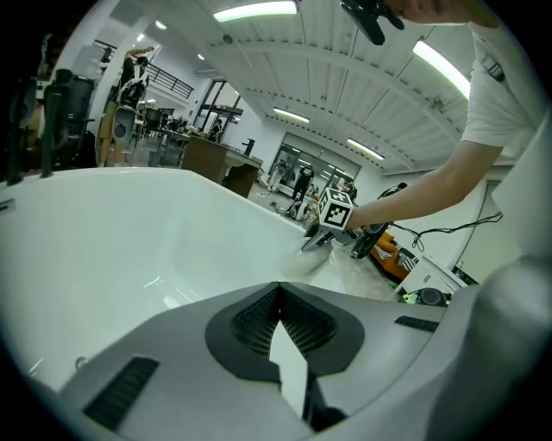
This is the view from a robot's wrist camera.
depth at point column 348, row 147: 167.6 inches.
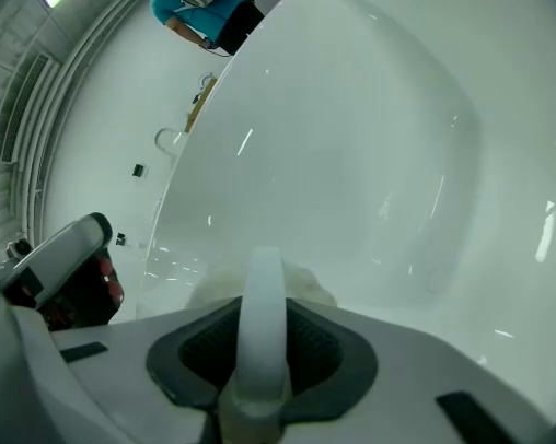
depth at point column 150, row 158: 73.5 inches.
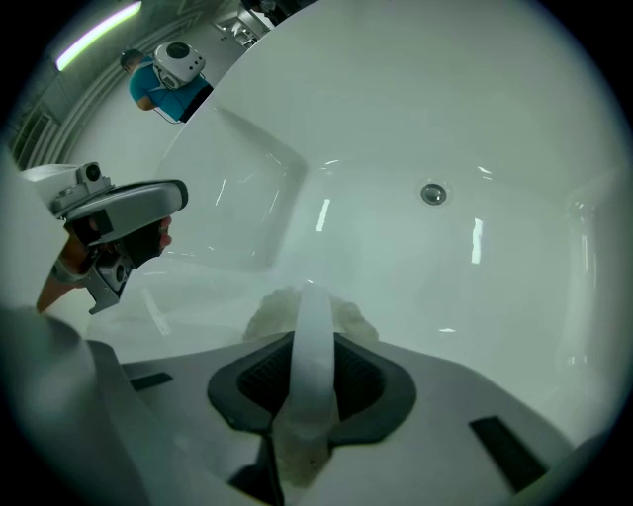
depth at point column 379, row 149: 14.4 inches.
